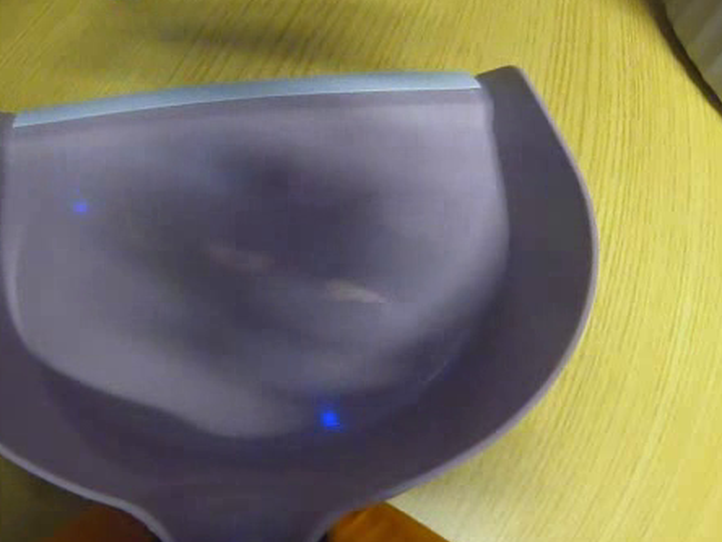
**Question:** the depth at the pan seen at (252,269) (cm)? Answer in JSON.
**Answer:** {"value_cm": 15.3}

**Question:** Determine the distance from the pan seen at (252,269) to the point at (526,18). Use cm. Answer in JSON.
**Answer:** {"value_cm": 18.2}

**Question:** What distance is the point at (526,18) from the camera at (cm)? Answer in JSON.
**Answer:** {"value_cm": 20.9}

**Question:** Distance between the point at (487,176) and the point at (641,132) please
Use cm. Answer in JSON.
**Answer:** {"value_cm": 9.3}

